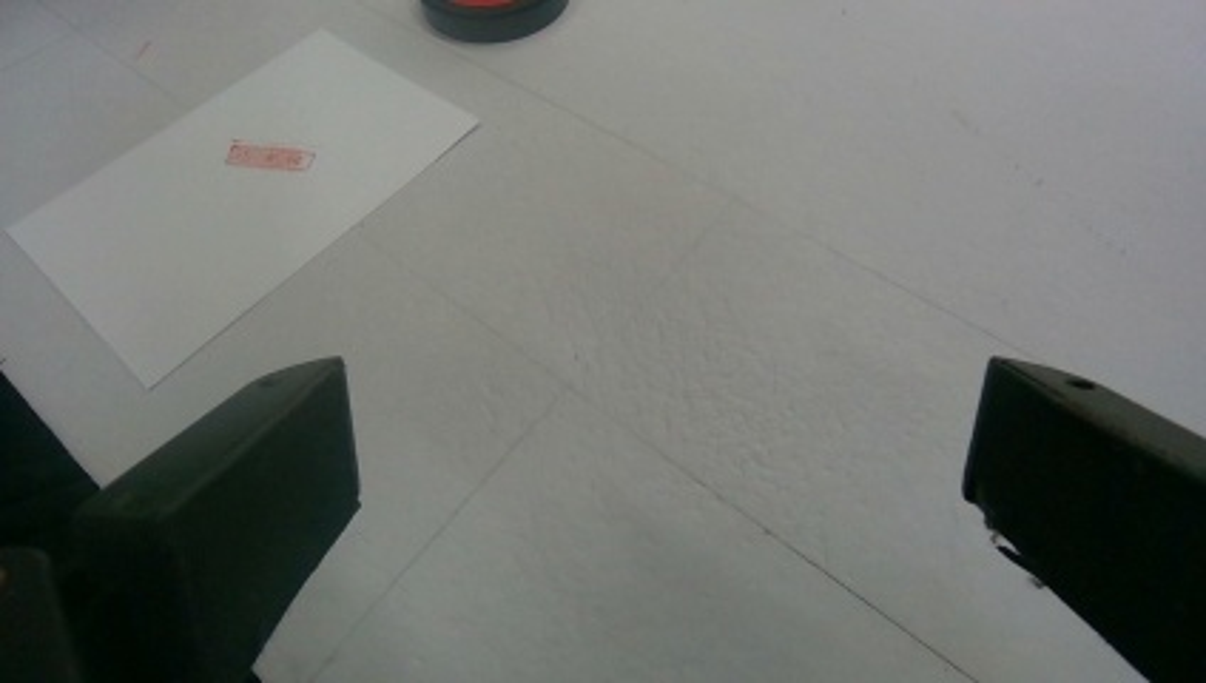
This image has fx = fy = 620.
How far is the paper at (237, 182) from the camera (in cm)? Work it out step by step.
Real size ≈ 14.6 cm
Endpoints: (78, 309), (383, 66)
Size in the image = sqrt((383 - 78)^2 + (309 - 66)^2) = 390 px
Distance from the camera = focal length * real size / size in the image = 620 * 14.6 / 390 = 23.2 cm
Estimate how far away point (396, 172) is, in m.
0.233
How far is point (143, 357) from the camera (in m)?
0.199
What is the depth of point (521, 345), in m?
0.195
